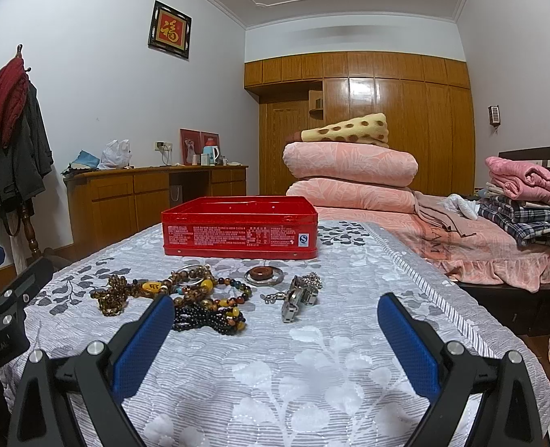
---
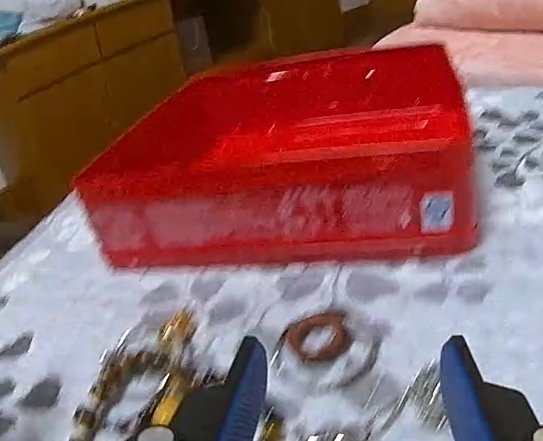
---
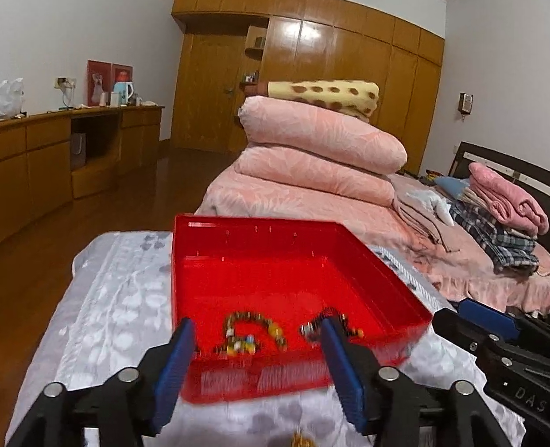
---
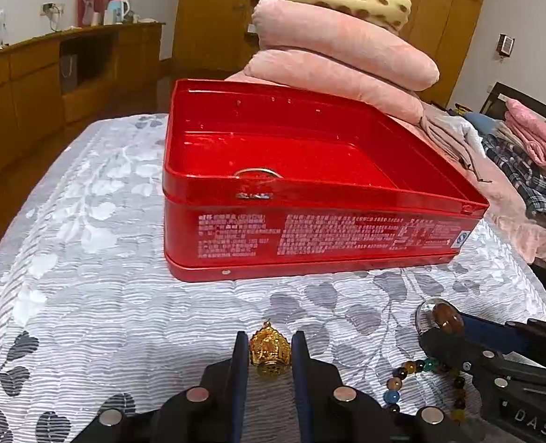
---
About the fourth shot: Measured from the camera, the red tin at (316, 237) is 0.160 m away.
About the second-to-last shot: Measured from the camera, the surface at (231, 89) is 3.471 m away.
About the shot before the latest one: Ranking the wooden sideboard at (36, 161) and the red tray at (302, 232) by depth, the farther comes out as the wooden sideboard.
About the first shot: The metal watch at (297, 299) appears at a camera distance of 0.218 m.
